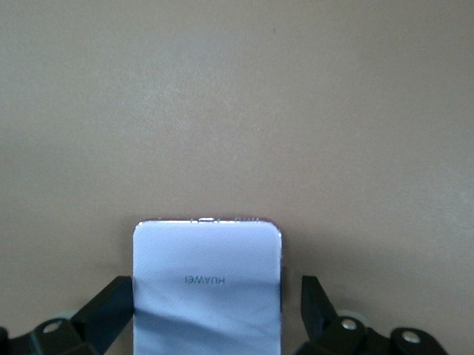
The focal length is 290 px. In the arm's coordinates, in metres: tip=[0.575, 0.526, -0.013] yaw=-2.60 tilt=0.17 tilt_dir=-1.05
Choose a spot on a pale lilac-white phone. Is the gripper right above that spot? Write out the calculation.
Pale lilac-white phone: pixel (207, 285)
Where the gripper would land: (219, 282)
Offset right in the image ≈ -0.005 m
Offset up in the image ≈ 0.005 m
Image right, in the arm's axes = (cos(yaw), sin(yaw)) = (cos(-2.60), sin(-2.60)) = (-0.857, -0.516)
Image up, in the arm's axes = (-sin(yaw), cos(yaw)) = (0.516, -0.857)
Move = offset right * image right + offset up * image up = -0.005 * (-0.857, -0.516) + 0.005 * (0.516, -0.857) = (0.007, -0.002) m
Target = tip + move = (0.575, 0.526) + (0.007, -0.002) = (0.582, 0.524) m
Distance to move = sqrt(0.007^2 + (-0.002)^2) = 0.007 m
Lined up (within 0.02 m)? 0.007 < 0.02, so yes
